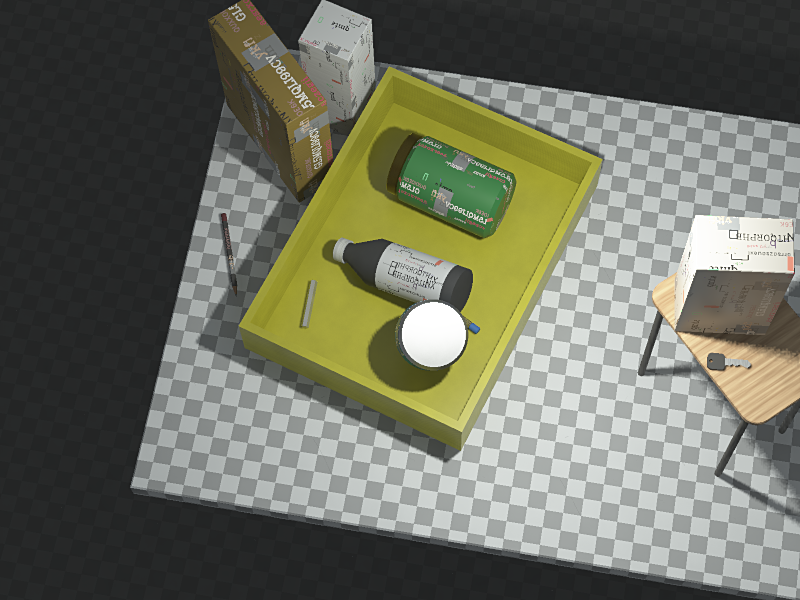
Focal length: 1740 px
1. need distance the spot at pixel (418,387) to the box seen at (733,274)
1.7 ft
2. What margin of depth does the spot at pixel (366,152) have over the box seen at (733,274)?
1.7 ft
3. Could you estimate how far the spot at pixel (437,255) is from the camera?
7.3 ft
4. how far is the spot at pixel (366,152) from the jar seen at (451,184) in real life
0.5 ft
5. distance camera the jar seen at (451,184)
7.1 ft
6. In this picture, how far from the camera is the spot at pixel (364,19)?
6.9 ft
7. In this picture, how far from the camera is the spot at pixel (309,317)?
7.1 ft
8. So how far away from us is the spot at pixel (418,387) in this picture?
7.0 ft
